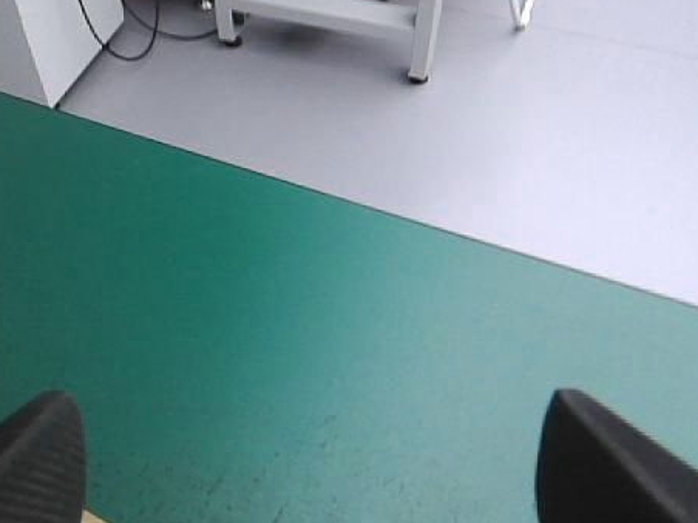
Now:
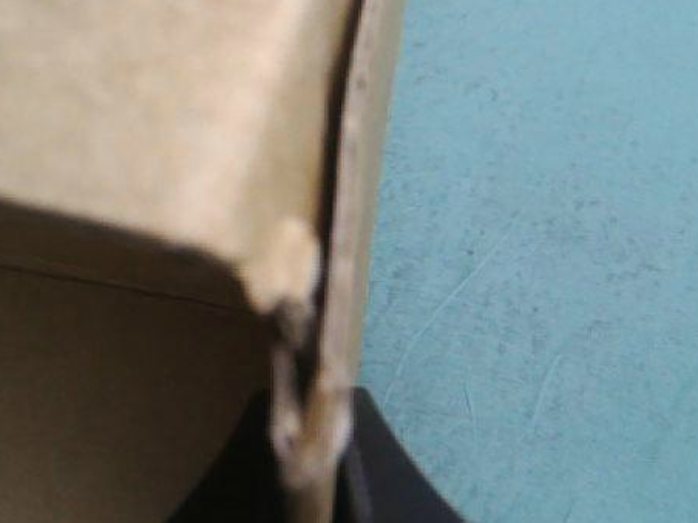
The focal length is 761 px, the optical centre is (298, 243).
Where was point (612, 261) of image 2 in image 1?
out of view
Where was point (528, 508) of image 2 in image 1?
out of view
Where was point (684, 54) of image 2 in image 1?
[521, 467]
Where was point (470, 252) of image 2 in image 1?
out of view
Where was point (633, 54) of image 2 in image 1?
[490, 465]
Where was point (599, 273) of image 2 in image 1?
out of view
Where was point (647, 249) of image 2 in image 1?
out of view
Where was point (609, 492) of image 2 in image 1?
out of view
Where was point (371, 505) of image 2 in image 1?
on the gripper
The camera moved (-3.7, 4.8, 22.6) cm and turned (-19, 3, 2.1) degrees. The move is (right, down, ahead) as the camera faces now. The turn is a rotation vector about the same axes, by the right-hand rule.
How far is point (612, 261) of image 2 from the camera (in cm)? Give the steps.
Same point in image 1: out of view, so can't triangulate
Depth by eye ≈ 28.8 cm
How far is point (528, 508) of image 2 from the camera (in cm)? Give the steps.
Same point in image 1: out of view, so can't triangulate
Depth by eye ≈ 25.5 cm
